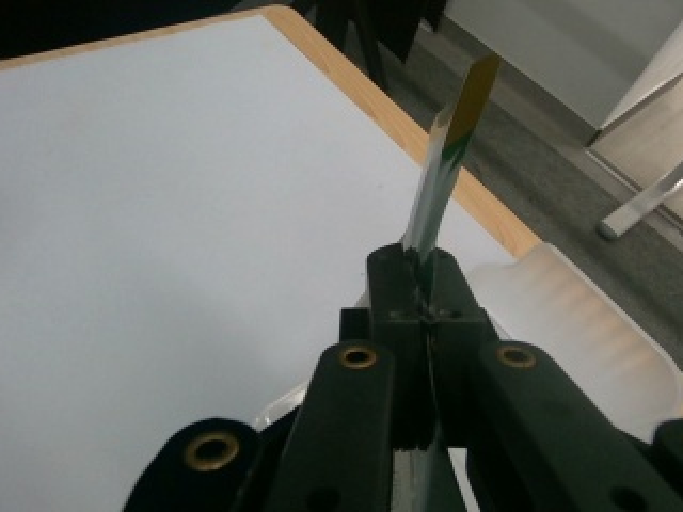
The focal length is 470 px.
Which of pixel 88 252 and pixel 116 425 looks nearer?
pixel 116 425

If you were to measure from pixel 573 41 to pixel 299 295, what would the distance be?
5.272ft

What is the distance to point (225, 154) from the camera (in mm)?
428

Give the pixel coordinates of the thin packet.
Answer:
(449, 150)

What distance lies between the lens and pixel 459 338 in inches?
3.08

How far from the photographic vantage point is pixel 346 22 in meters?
1.572

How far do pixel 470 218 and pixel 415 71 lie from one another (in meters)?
1.445

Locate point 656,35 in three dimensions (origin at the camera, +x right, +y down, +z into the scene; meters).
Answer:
(0.951, -0.667, 1.338)

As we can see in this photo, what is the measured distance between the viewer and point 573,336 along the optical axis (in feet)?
1.097

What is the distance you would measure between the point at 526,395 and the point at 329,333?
0.956 feet

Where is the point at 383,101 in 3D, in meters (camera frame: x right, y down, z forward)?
(0.048, -0.174, 0.520)

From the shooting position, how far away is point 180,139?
1.408 ft

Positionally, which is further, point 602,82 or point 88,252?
point 602,82

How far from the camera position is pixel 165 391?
307mm

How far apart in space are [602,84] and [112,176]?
1640 millimetres

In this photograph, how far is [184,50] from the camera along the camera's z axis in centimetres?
49.8

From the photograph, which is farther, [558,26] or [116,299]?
[558,26]

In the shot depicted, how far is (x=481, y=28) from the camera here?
1751 millimetres
